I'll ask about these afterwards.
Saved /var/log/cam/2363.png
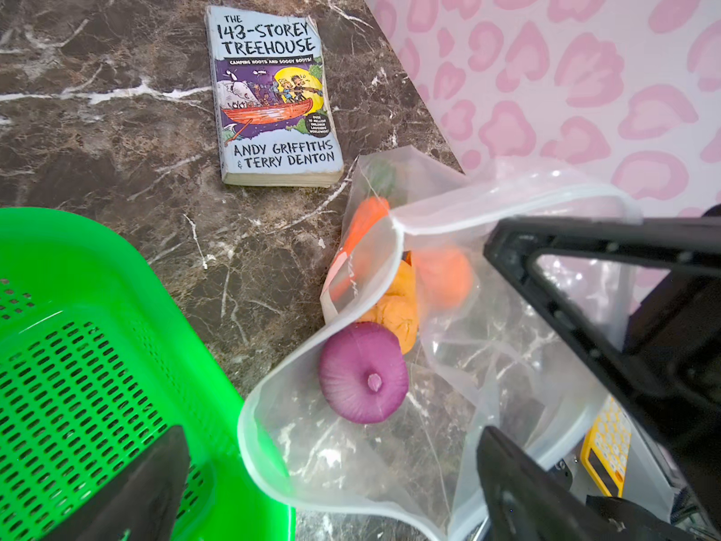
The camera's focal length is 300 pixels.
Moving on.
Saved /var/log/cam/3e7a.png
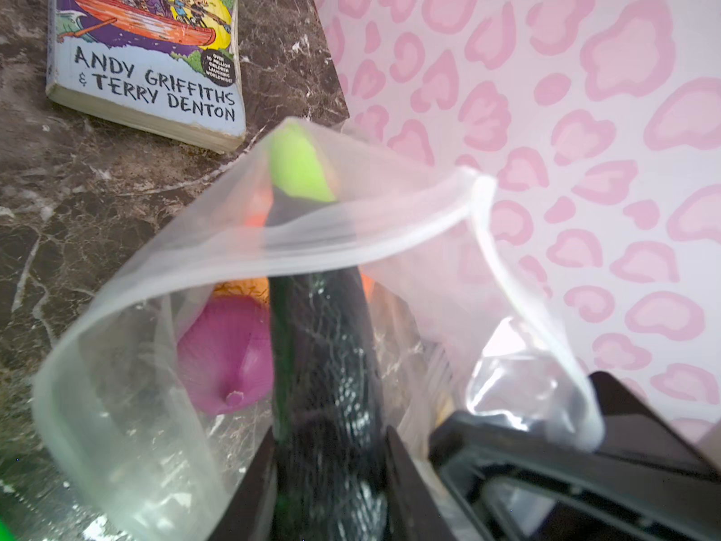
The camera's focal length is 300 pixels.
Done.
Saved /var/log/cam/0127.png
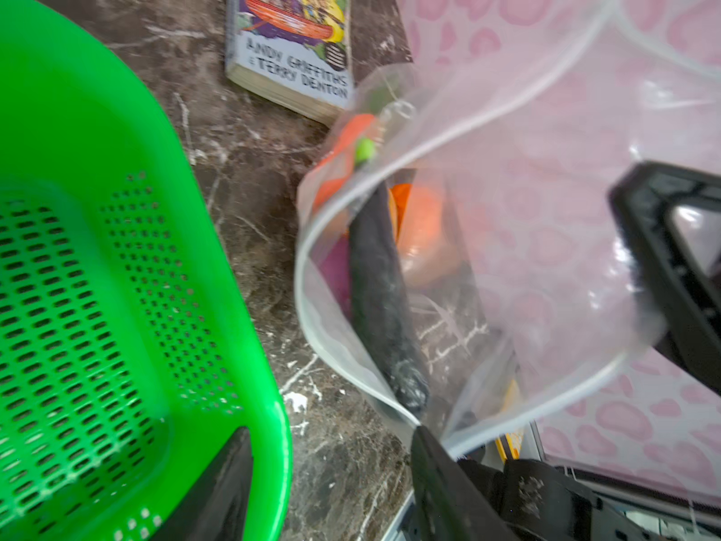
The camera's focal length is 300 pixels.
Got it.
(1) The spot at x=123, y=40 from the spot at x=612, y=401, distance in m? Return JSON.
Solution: {"result_m": 0.821}
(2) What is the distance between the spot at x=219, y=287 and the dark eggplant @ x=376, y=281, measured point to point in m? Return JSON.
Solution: {"result_m": 0.088}
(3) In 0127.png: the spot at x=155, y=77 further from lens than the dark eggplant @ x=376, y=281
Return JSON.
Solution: {"result": true}
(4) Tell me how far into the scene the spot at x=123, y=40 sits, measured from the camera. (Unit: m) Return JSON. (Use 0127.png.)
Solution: {"result_m": 0.209}
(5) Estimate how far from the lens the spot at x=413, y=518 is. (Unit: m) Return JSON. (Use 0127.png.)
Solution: {"result_m": 0.365}
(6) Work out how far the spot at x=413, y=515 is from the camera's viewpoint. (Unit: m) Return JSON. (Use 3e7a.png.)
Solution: {"result_m": 0.057}
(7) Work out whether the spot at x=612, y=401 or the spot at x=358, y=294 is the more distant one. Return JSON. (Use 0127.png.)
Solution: {"result": "spot at x=612, y=401"}
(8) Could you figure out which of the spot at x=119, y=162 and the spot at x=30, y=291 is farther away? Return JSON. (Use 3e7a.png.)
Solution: {"result": "spot at x=119, y=162"}
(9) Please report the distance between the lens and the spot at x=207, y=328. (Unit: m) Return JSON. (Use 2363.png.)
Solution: {"result_m": 0.269}
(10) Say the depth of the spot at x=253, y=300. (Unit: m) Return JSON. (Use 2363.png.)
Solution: {"result_m": 0.296}
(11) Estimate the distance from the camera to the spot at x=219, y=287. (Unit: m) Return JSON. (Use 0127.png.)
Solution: {"result_m": 0.145}
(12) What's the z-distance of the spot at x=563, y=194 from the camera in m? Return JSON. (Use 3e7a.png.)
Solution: {"result_m": 0.449}
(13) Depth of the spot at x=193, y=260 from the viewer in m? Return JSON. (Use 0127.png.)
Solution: {"result_m": 0.142}
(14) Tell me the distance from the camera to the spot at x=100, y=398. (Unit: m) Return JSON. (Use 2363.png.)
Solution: {"result_m": 0.219}
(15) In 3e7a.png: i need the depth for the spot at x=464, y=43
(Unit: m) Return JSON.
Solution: {"result_m": 0.431}
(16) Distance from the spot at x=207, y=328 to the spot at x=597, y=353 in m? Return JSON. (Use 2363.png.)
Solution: {"result_m": 0.274}
